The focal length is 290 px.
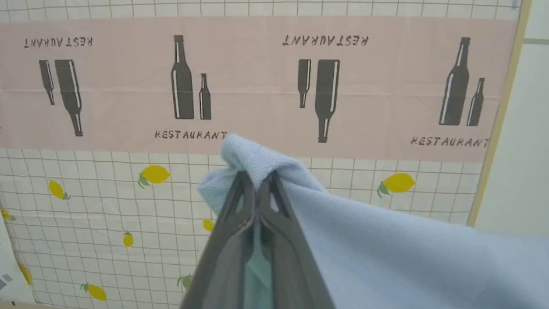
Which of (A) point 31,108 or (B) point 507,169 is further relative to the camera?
(B) point 507,169

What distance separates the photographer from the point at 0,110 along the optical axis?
0.61m

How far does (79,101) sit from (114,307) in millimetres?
632

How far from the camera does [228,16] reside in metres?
0.57

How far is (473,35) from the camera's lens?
23.91 inches

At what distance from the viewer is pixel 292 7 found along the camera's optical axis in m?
0.57

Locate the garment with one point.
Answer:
(455, 288)

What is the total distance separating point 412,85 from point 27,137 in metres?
0.91

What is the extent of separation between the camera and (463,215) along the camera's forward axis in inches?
28.48

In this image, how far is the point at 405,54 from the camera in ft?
2.01

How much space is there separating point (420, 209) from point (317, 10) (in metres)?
0.52

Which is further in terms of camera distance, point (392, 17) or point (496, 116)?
point (496, 116)

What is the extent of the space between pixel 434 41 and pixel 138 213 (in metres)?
0.79

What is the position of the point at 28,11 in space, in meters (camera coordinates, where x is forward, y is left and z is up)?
(0.547, 0.532, 0.312)

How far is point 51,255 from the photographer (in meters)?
0.75

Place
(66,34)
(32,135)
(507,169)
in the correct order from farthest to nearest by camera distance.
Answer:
(507,169), (32,135), (66,34)

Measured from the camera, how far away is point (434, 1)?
584mm

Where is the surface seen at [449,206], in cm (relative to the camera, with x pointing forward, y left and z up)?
(71.6, -41.9, -12.4)
